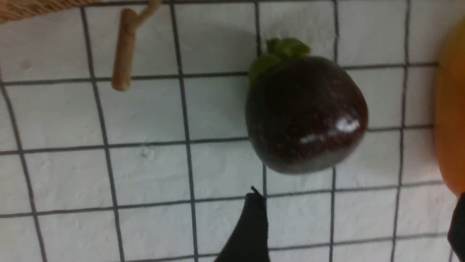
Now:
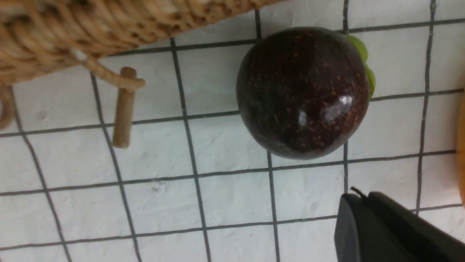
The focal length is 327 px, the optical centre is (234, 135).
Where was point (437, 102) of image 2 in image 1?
[416, 75]
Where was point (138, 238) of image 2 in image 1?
[119, 211]
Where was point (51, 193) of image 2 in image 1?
[26, 155]
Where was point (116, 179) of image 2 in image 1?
[102, 142]
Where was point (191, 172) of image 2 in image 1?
[183, 138]
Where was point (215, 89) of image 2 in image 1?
[214, 50]
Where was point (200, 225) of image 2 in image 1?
[188, 197]
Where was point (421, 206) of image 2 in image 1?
[403, 180]
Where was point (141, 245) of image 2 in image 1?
[122, 218]
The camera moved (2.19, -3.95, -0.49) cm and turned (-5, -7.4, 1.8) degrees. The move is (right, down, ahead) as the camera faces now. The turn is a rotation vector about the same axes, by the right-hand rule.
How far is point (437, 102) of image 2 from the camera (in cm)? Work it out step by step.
In image 1: (416, 75)
Lens distortion: small
With the camera's turn undone = (416, 75) rotated by (5, 7.4, -1.8) degrees = (478, 31)
Parallax in y = 31 - 102 = -71 px
Pixels from centre = 31 - 135 = -104 px
Depth = (focal length * move down - pixels from centre * move ahead) / parallax = (327 * (-3.95) - (-104) * (-0.49)) / (-71) = (-1291.65 - 50.96) / (-71) = -1342.61 / (-71) = 18.9 cm
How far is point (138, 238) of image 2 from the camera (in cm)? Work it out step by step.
In image 1: (119, 211)
Lens distortion: small
With the camera's turn undone = (119, 211) rotated by (5, 7.4, -1.8) degrees = (168, 182)
Parallax in y = 182 - 238 = -56 px
Pixels from centre = 182 - 135 = 47 px
Depth = (focal length * move down - pixels from centre * move ahead) / parallax = (327 * (-3.95) - 47 * (-0.49)) / (-56) = (-1291.65 - (-23.03)) / (-56) = -1268.62 / (-56) = 22.7 cm
